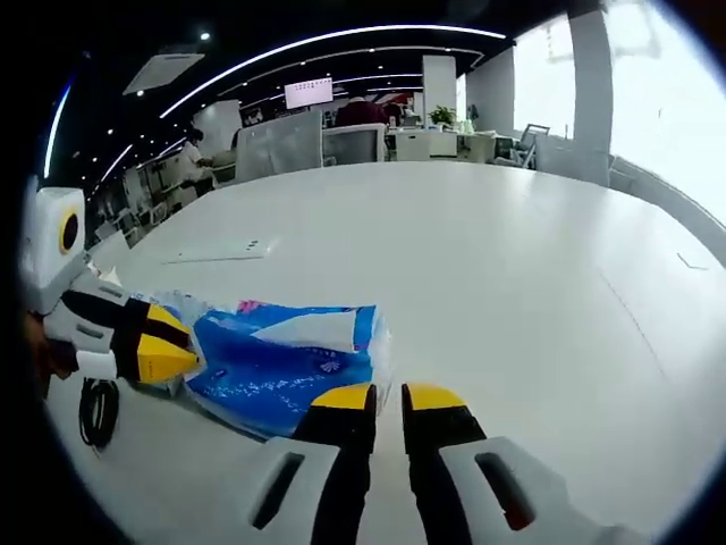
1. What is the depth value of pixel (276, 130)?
0.890m
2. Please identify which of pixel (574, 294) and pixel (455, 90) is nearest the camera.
Pixel (574, 294)
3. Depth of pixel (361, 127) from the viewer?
1.023m
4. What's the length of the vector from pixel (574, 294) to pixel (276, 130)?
1.216m
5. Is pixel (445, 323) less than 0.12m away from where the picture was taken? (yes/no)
No
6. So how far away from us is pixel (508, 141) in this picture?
2.095m
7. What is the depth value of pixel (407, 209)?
0.408m
